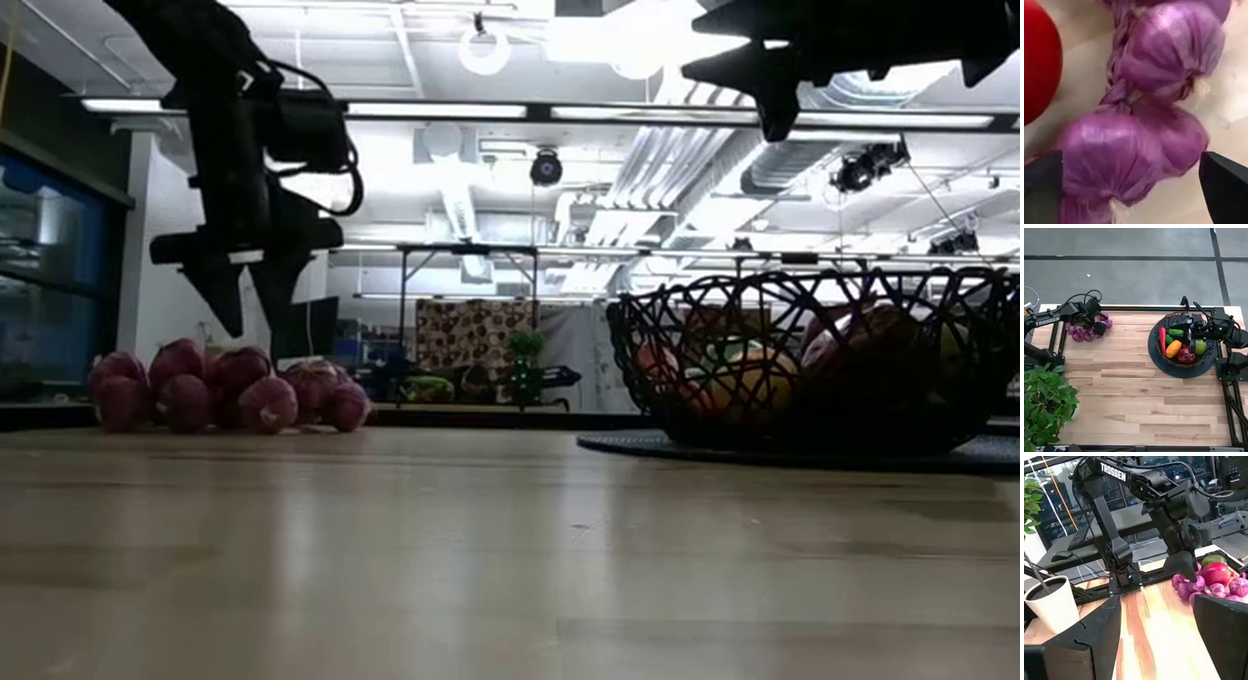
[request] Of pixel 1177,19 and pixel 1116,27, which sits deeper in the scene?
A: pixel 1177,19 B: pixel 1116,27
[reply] B: pixel 1116,27
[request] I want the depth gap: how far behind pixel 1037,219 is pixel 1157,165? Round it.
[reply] 2 inches
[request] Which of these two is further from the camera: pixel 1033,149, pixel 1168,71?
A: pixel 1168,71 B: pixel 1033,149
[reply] B: pixel 1033,149
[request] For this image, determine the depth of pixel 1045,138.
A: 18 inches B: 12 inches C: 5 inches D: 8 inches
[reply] D: 8 inches
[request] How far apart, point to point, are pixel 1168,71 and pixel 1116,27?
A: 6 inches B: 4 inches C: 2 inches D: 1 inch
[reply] C: 2 inches
